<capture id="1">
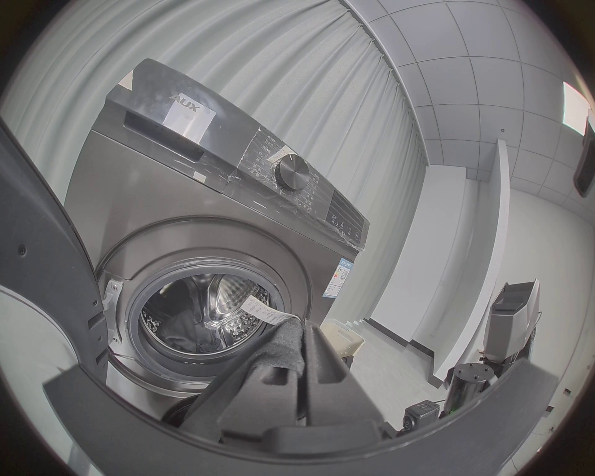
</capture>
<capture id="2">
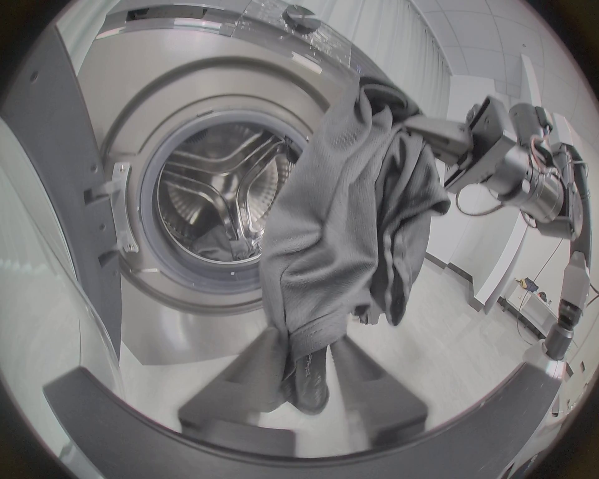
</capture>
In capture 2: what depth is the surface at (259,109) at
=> 0.18m.
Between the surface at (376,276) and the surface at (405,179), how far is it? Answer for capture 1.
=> 1.29m.
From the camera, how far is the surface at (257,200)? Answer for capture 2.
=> 0.55m.
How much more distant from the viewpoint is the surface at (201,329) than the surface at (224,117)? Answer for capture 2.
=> 0.14m.
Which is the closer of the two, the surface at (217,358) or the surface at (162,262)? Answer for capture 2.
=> The surface at (162,262).
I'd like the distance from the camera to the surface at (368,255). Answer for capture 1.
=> 1.59m.
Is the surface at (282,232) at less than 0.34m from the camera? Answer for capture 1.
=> Yes.
